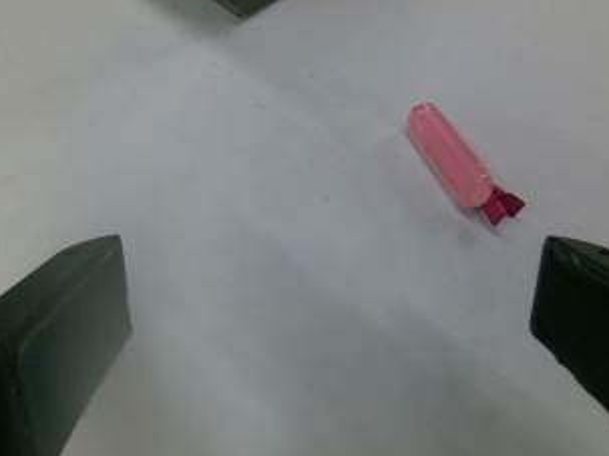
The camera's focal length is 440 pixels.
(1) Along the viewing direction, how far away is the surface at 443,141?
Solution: 16 cm
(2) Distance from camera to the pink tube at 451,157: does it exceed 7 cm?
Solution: yes
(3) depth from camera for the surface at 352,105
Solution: 18 cm
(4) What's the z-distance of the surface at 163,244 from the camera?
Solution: 16 cm
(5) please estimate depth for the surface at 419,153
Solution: 17 cm
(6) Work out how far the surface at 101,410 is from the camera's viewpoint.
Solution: 13 cm
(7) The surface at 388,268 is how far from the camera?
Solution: 15 cm
